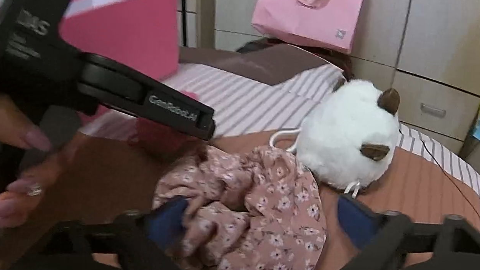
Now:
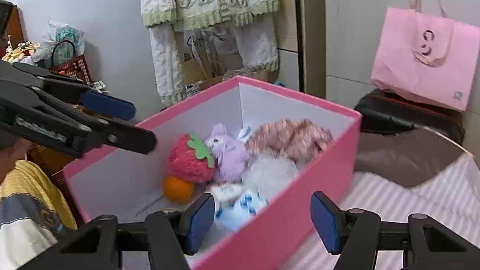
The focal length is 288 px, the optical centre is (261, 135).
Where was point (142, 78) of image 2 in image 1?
hidden
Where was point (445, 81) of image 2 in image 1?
[327, 21]
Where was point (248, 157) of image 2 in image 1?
hidden
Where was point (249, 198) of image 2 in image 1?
hidden
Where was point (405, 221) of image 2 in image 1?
[226, 95]
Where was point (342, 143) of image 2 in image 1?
[146, 5]
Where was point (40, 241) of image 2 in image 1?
out of view
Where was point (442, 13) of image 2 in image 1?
out of view
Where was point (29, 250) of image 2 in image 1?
out of view
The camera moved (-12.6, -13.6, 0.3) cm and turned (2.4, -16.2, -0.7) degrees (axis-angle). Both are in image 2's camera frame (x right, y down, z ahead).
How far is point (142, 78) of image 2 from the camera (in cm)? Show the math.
Same point in image 1: hidden, so can't triangulate
Estimated depth ~ 157.1 cm
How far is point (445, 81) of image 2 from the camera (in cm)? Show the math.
Same point in image 1: (327, 21)
Lens distortion: too large to triangulate
Estimated depth ~ 68.9 cm
